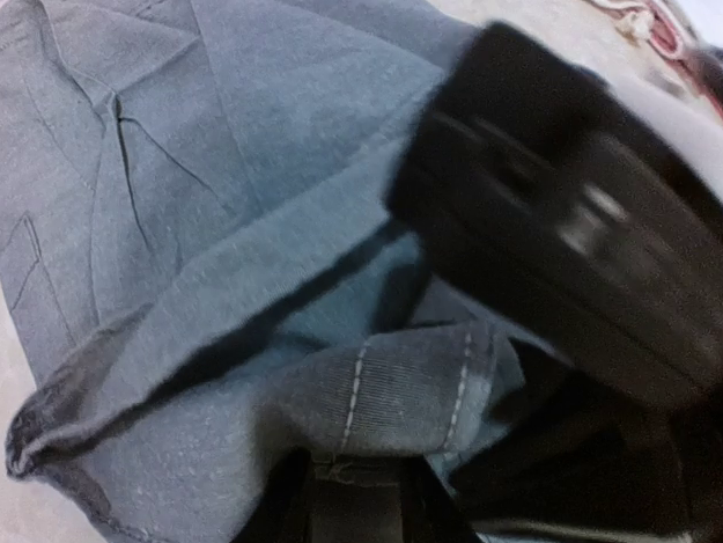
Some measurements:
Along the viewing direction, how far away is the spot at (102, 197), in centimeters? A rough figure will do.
Close to 14 cm.

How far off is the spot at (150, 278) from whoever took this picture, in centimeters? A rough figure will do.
Close to 13 cm.

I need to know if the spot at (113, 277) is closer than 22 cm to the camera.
Yes

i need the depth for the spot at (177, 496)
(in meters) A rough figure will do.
It's roughly 0.10 m from the lens.

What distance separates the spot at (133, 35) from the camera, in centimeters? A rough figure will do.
Roughly 17 cm from the viewpoint.

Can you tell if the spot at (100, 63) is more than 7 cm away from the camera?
Yes

